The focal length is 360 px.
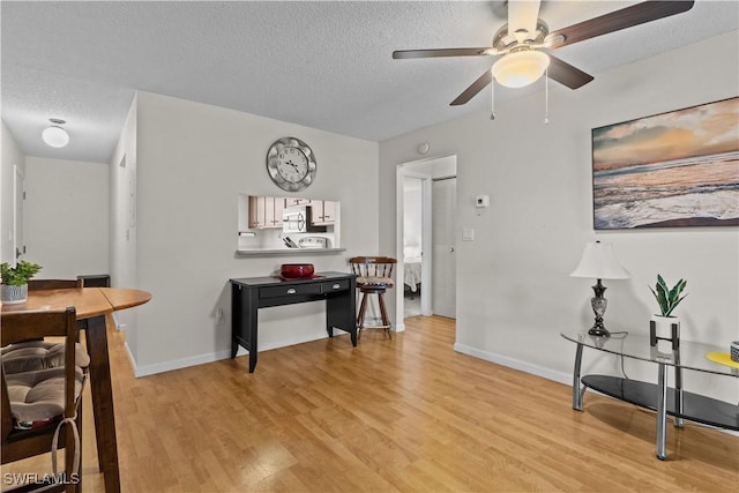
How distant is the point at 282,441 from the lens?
202cm

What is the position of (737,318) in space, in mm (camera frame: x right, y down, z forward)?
(2139, 416, 2109)

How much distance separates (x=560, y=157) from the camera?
2.87m

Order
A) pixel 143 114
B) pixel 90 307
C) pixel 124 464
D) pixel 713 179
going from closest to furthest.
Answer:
pixel 90 307, pixel 124 464, pixel 713 179, pixel 143 114

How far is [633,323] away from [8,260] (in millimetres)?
6047

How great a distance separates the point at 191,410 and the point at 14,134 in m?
4.12

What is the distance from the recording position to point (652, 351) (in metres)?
2.09

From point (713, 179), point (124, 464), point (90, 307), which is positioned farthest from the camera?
point (713, 179)

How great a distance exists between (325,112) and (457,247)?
6.10ft

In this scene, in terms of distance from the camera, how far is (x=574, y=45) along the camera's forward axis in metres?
2.29

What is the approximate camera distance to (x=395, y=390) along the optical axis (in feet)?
8.85

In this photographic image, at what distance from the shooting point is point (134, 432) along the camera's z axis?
211 centimetres

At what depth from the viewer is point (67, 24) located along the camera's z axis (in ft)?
6.70

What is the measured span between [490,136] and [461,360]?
2094 millimetres

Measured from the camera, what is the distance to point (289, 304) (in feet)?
11.7

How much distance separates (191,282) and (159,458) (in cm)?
164

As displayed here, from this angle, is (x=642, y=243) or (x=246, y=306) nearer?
(x=642, y=243)

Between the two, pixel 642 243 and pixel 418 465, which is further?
pixel 642 243

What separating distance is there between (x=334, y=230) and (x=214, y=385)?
205cm

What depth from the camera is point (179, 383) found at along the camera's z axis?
2812 millimetres

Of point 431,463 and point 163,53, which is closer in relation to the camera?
point 431,463

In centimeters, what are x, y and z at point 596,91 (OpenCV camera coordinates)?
(167, -114, 268)

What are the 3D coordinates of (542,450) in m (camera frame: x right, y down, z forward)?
(0.92, 1.09, 1.93)
